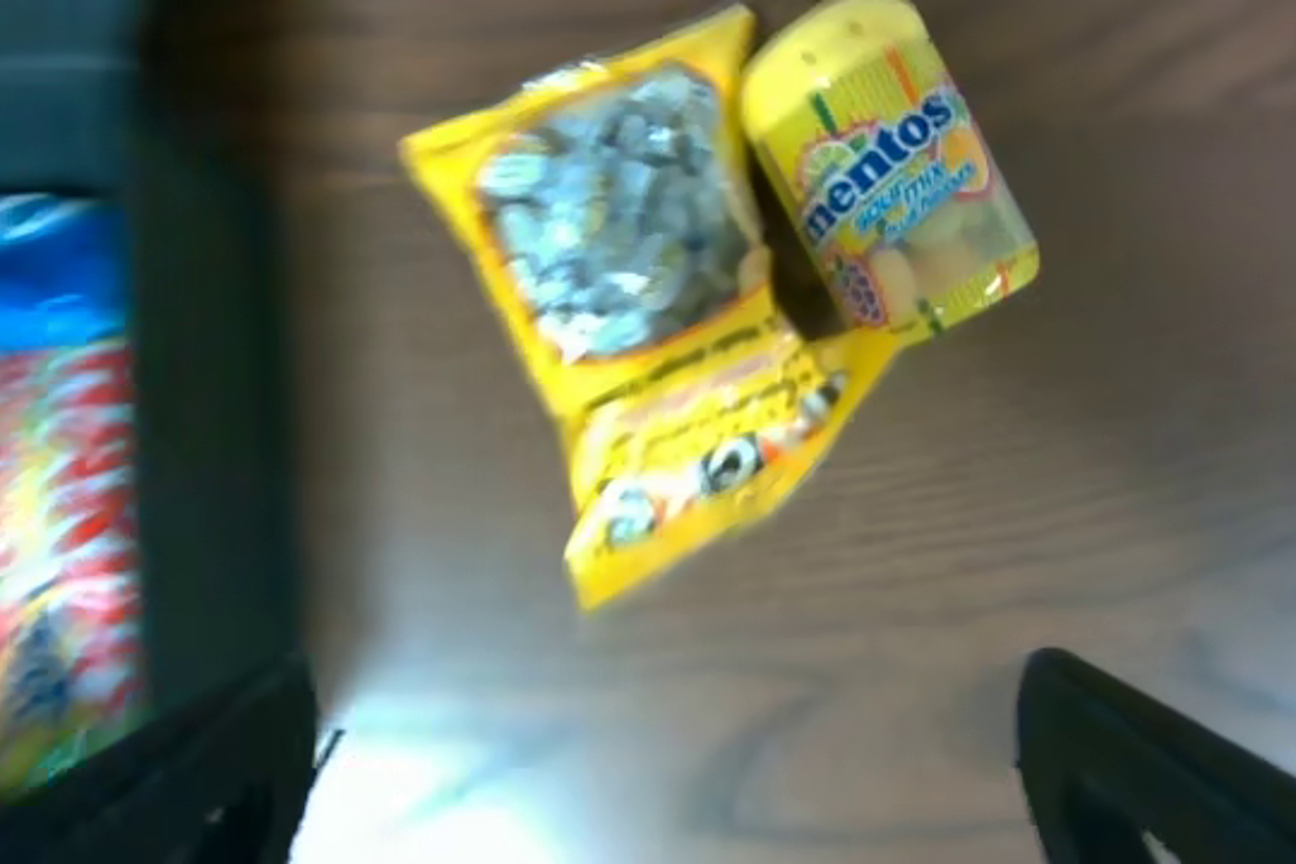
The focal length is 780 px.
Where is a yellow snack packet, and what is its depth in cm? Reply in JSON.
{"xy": [584, 178], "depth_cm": 21.9}
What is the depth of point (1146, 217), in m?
0.271
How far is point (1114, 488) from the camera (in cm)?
26.6
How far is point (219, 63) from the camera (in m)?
0.247
